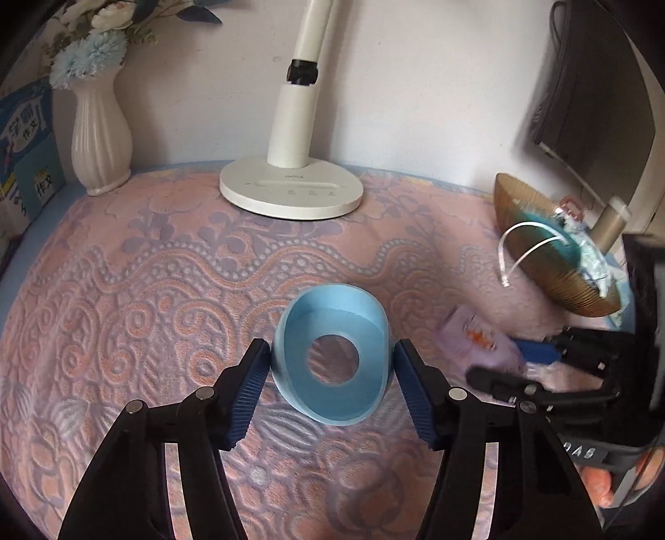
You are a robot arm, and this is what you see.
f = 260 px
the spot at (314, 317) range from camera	14.5 cm
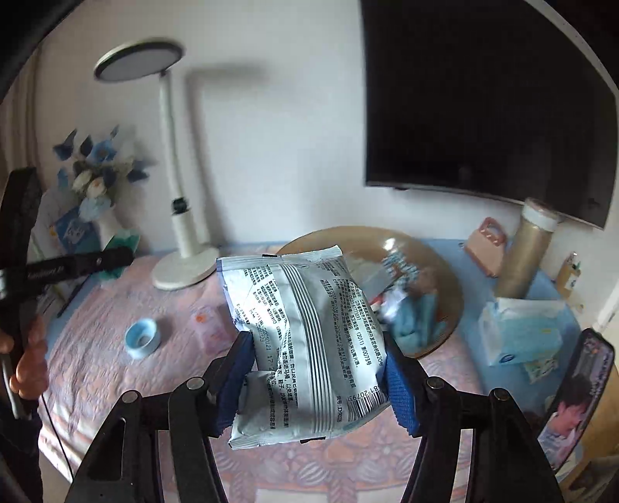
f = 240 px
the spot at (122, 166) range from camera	38.8 cm
